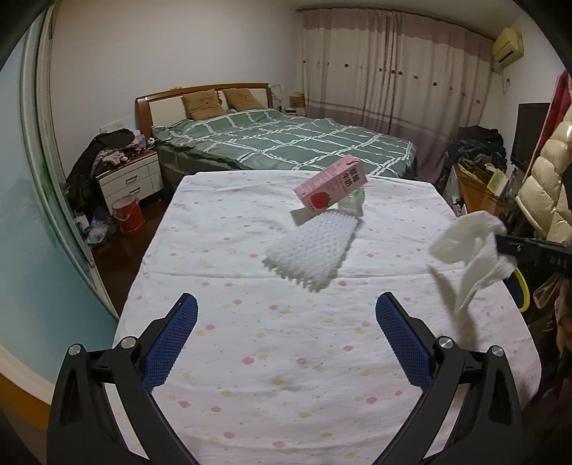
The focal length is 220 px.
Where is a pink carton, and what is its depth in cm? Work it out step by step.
Location: (331, 186)
Opposite edges: (323, 170), (341, 199)
Apparent size = √((341 − 323)² + (199 − 170)²) = 34 px
Real size ≈ 5.9 cm
Depth = focal length × real size / apparent size = 220 × 5.9 / 34 = 38.2 cm
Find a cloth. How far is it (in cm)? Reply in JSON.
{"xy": [322, 358], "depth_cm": 18.7}
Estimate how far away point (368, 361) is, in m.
0.182
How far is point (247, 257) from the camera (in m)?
0.298
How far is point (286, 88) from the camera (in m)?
3.024
